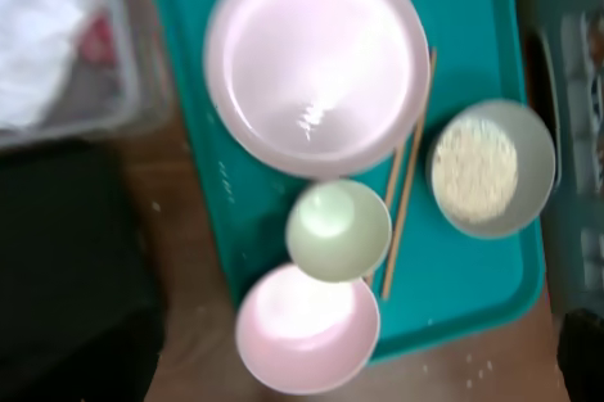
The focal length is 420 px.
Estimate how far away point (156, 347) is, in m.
0.096
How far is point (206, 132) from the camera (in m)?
0.351
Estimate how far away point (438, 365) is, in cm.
43.7
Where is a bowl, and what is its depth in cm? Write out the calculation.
Location: (306, 317)
Opposite edges: (237, 317), (373, 348)
Apparent size = √((373 - 237)² + (348 - 317)²) = 139 px
Actual size ≈ 11.9 cm
Depth = focal length × actual size / apparent size = 420 × 11.9 / 139 = 36.0 cm
